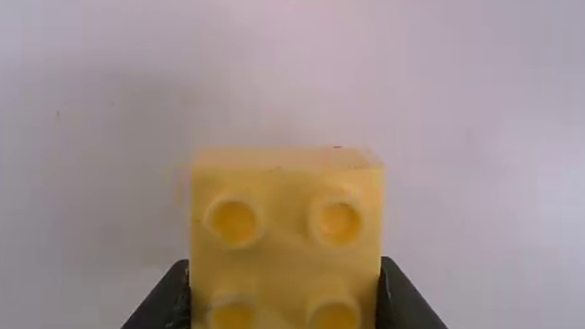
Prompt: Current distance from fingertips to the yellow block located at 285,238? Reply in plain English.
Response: Straight-line range from the fingertips to the yellow block located at 285,238: 2.2 cm.

